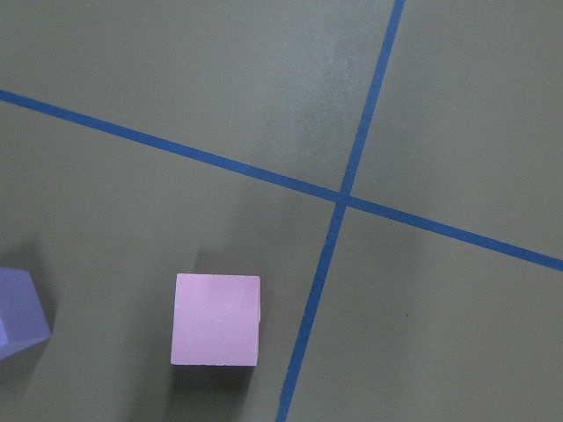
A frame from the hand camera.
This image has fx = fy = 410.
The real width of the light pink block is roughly 6.0 centimetres.
